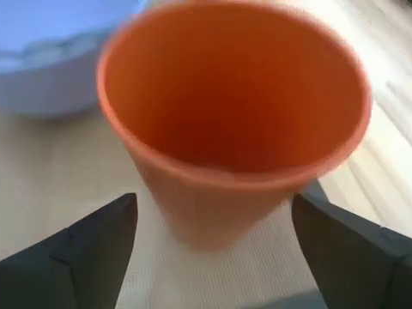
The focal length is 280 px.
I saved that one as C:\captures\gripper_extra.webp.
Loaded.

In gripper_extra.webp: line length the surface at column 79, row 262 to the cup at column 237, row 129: 10.8 cm
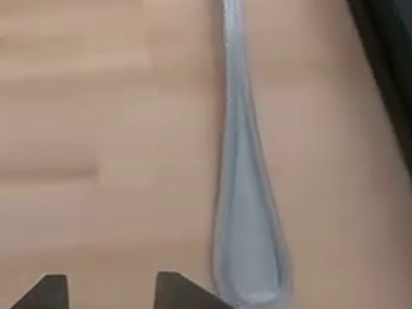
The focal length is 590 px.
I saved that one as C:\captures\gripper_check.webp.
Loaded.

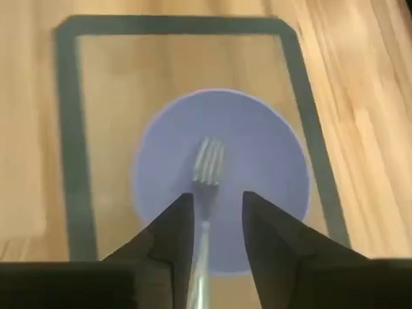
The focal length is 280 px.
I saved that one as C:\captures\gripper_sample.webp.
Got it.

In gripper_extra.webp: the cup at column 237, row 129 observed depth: 15.1 cm
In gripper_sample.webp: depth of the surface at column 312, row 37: 37.8 cm
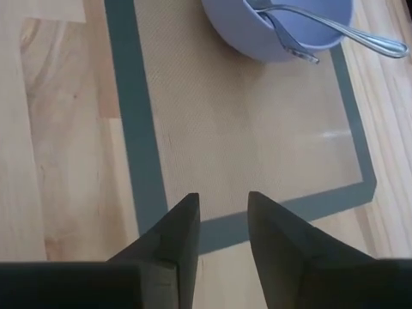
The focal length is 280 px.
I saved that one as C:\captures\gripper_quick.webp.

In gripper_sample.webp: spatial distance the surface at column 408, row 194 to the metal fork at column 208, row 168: 26.8 cm
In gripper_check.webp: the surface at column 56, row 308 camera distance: 8.5 cm
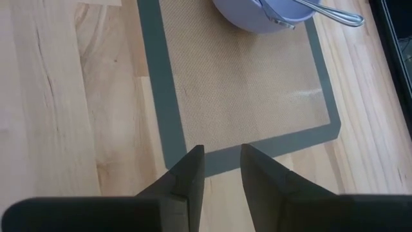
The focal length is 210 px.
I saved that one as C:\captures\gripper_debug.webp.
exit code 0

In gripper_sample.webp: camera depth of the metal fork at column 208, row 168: 27.9 cm
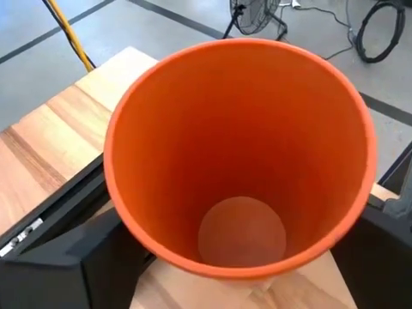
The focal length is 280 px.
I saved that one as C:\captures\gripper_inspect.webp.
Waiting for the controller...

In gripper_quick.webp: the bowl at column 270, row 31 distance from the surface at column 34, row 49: 17.0 cm
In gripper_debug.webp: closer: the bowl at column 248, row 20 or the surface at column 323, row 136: The bowl at column 248, row 20
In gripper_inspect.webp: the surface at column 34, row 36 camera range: 195.4 cm
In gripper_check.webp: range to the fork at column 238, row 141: 18.6 cm
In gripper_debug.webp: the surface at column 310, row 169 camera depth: 29.3 cm
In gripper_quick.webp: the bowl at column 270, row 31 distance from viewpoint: 20.2 cm
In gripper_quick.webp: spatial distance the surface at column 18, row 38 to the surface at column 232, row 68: 17.9 cm
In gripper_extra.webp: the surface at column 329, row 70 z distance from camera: 9.6 cm
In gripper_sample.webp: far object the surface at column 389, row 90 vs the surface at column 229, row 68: The surface at column 389, row 90
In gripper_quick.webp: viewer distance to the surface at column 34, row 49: 19.5 cm
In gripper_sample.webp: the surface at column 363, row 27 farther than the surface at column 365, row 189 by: 6.2 cm
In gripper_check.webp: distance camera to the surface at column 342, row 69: 20.6 cm
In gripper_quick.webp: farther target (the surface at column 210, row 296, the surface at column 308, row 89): The surface at column 308, row 89
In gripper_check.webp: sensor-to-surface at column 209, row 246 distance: 16.8 cm
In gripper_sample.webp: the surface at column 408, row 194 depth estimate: 36.1 cm
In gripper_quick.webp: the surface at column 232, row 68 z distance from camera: 27.6 cm
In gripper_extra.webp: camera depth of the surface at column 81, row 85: 15.2 cm
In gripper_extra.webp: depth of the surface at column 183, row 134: 15.8 cm
